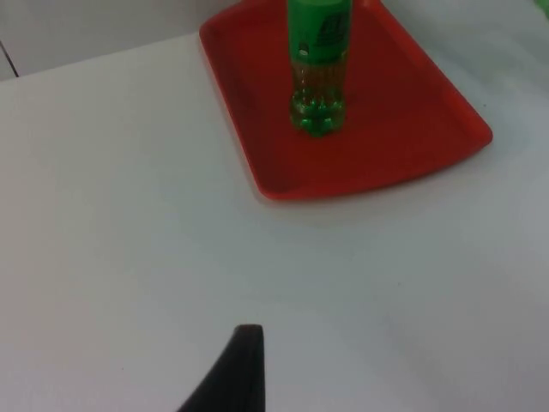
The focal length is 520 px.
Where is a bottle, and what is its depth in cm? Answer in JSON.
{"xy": [317, 69], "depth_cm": 51.8}
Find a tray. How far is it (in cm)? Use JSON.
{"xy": [412, 129], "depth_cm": 58.4}
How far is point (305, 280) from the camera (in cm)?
47.1
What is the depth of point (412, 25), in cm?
72.6
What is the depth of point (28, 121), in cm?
63.3
